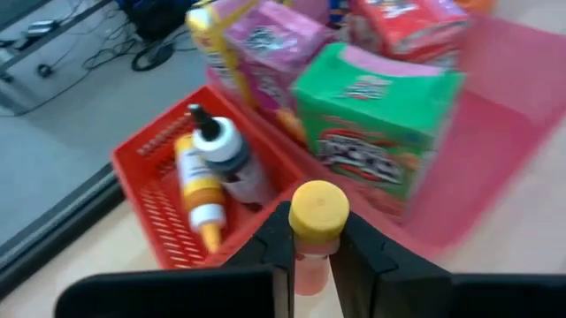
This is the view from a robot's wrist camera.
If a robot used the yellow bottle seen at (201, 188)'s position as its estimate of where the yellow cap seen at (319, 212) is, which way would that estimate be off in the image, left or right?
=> left
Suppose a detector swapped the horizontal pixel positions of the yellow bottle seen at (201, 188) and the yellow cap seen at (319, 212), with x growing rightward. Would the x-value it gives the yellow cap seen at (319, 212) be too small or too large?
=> too small
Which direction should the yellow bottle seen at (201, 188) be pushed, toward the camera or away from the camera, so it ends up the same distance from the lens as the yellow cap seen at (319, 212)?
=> toward the camera
